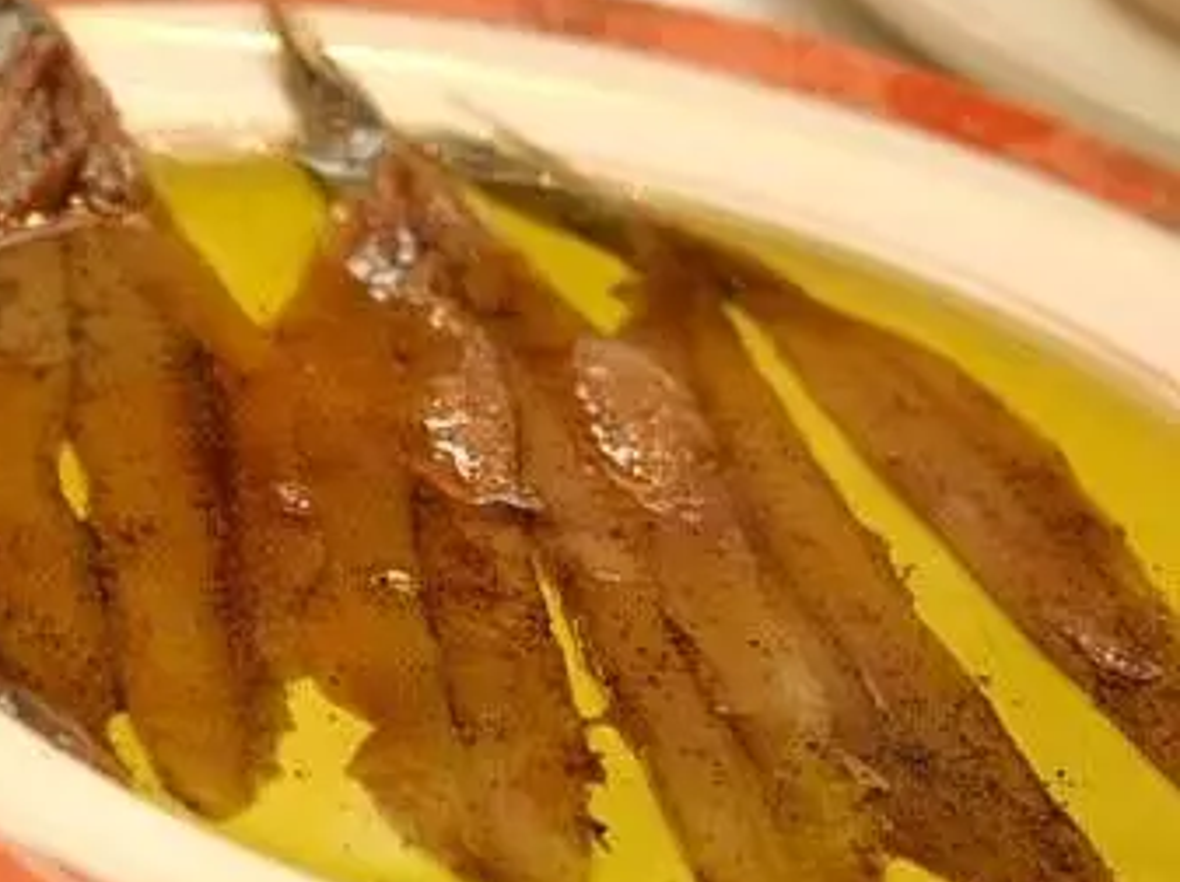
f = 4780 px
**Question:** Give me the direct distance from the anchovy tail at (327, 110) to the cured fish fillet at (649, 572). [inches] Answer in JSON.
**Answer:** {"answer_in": 3.2}

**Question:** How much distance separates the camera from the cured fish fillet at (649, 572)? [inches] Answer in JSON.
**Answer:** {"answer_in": 17.8}

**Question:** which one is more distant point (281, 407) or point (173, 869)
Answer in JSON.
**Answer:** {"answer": "point (281, 407)"}

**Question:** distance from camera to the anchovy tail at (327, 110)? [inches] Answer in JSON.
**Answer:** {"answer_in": 20.1}

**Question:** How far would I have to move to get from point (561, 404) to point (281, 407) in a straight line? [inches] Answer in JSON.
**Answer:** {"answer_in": 1.3}

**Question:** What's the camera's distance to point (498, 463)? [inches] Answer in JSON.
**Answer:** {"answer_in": 18.2}

